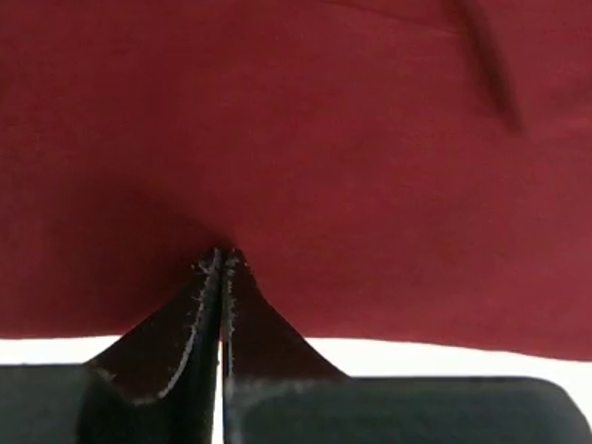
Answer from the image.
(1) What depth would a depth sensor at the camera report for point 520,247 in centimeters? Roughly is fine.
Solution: 18 cm
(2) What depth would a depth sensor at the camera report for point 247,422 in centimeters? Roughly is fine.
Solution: 3 cm
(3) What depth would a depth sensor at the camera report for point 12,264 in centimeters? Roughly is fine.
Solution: 14 cm
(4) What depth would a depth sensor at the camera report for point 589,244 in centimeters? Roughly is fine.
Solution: 19 cm
